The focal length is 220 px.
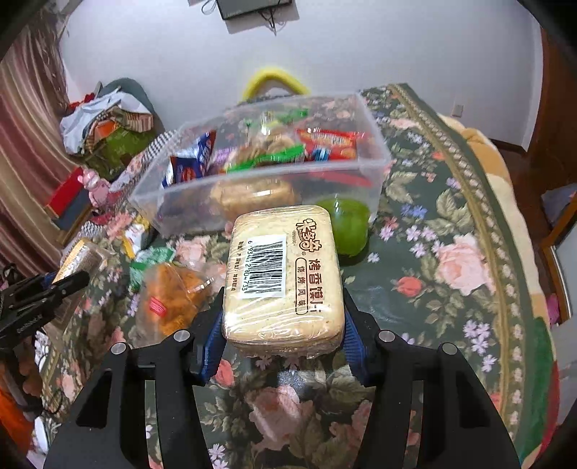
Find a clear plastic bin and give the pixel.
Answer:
(267, 194)

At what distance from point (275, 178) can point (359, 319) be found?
118 mm

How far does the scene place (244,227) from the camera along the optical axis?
0.394 ft

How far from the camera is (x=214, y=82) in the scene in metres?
1.133

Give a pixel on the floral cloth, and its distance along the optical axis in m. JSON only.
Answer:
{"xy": [450, 259], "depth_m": 0.144}

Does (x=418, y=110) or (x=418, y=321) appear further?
(x=418, y=110)

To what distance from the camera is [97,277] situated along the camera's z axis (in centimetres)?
26.6

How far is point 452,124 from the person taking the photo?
27.0cm

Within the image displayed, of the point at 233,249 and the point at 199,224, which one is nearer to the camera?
the point at 233,249

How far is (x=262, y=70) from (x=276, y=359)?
56.90 inches

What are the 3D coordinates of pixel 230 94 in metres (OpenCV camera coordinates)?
(-0.331, -0.944, 1.203)

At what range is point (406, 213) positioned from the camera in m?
0.187

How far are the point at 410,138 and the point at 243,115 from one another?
24.3cm

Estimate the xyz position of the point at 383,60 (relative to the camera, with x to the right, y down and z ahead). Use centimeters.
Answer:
(59.7, -105.0, 89.0)

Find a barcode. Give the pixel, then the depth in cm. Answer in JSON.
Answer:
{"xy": [283, 267], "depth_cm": 10.2}

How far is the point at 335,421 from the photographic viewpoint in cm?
10.4

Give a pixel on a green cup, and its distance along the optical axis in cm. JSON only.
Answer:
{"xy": [348, 225], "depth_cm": 16.0}

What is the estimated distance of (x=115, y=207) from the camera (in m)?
0.715

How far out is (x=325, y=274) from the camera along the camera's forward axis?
98mm

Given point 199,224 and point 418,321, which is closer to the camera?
point 418,321

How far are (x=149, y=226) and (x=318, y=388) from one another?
271mm
